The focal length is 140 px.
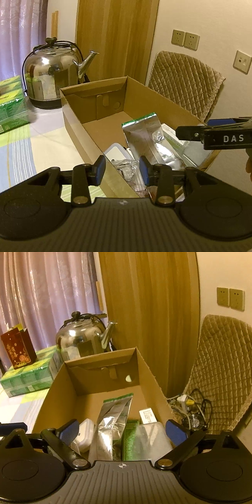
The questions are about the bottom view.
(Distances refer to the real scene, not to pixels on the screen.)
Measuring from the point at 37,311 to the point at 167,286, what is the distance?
4.274 feet

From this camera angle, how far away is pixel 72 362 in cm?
39.0

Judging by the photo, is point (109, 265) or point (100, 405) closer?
point (100, 405)

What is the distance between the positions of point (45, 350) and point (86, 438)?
0.558 m

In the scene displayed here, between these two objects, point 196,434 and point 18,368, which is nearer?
point 196,434

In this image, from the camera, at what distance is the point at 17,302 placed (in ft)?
3.404

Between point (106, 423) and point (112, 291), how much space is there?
22.83 inches

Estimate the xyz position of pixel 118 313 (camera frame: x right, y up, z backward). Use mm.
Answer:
(-34, 298, -628)

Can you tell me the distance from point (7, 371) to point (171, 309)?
0.844 m

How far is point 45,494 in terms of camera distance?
0.104ft

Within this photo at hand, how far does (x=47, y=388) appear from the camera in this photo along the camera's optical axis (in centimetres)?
51.9

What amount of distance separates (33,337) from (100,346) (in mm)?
1230

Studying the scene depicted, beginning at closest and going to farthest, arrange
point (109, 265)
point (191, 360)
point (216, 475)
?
1. point (216, 475)
2. point (109, 265)
3. point (191, 360)

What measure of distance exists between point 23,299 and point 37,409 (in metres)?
1.368

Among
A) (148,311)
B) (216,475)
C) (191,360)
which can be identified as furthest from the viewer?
(191,360)

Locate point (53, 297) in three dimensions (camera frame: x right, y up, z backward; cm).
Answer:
(-72.7, 83.7, -119.0)

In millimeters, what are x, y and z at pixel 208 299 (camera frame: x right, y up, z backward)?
(425, 407, -575)

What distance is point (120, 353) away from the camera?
397mm

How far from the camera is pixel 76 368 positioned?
15.80 inches

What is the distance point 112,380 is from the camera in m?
0.439

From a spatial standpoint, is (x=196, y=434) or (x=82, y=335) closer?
(x=196, y=434)

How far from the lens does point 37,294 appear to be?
110.9cm

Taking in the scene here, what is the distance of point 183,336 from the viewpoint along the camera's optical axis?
746mm
